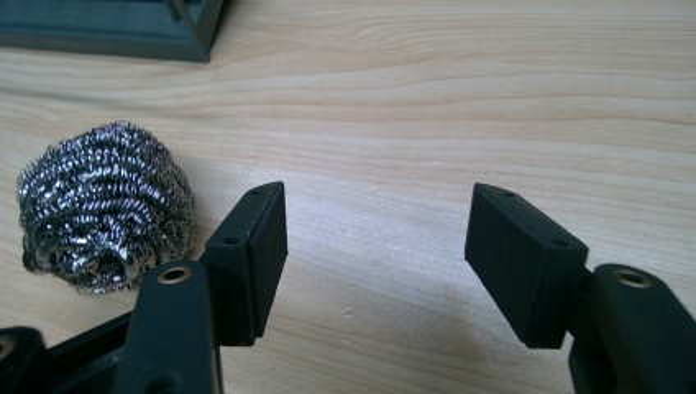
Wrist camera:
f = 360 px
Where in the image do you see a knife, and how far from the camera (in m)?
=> not found
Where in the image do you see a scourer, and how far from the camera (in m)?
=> x=102, y=204, 0.107 m
